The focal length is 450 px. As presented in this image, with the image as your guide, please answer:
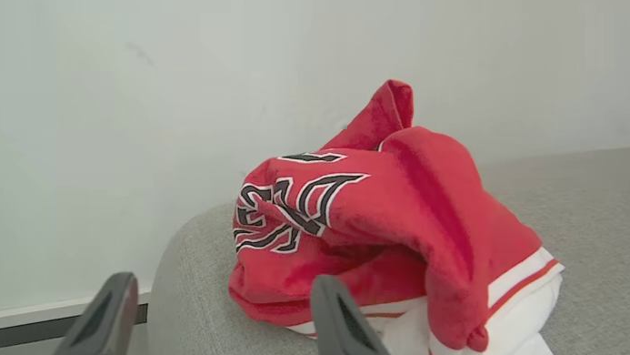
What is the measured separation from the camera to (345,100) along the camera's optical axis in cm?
68.9

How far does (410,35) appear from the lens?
2.262 ft

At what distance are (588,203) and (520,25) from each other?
0.444m

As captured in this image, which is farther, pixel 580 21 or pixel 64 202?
pixel 580 21

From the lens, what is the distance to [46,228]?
569 mm

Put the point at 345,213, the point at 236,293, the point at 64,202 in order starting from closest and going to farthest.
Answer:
1. the point at 345,213
2. the point at 236,293
3. the point at 64,202

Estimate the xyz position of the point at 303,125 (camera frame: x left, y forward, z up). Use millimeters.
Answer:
(22, 678, 75)

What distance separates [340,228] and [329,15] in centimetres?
47.5

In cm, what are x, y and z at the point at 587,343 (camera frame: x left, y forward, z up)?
(-14.3, 24.8, -8.8)

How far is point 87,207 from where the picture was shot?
0.585 meters

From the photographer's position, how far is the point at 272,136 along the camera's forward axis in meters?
0.665

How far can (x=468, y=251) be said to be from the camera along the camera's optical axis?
0.179 m

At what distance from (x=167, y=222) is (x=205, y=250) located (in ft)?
1.061

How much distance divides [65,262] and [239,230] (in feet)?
1.520

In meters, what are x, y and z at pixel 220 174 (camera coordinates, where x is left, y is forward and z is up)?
(0.141, 0.653, 0.006)

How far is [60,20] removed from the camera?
495 mm

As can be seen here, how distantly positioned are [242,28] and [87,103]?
215 millimetres

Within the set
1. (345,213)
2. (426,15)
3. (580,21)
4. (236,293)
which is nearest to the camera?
(345,213)

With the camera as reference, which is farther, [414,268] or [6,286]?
[6,286]

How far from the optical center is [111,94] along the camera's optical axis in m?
0.546

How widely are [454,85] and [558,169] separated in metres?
0.329

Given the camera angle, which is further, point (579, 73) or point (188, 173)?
point (579, 73)

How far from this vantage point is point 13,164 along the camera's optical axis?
523mm
